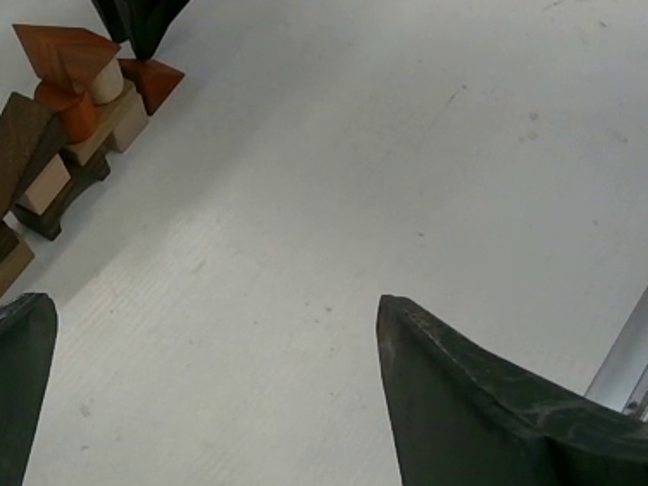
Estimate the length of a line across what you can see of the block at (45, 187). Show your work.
Physical size ≈ 3.2 cm
Edges: (28, 208), (64, 164)
Size in pixels = √((64 − 28)² + (208 − 164)²) = 57 px
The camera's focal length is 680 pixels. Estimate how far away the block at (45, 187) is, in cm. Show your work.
Distance from the camera = focal length × physical size / size in pixels = 680 × 3.2 / 57 = 38.2 cm
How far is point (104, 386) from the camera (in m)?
0.369
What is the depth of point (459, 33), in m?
0.472
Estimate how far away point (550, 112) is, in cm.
43.6
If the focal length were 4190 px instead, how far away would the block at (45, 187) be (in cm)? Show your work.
Distance from the camera = focal length × physical size / size in pixels = 4190 × 3.2 / 57 = 235.2 cm
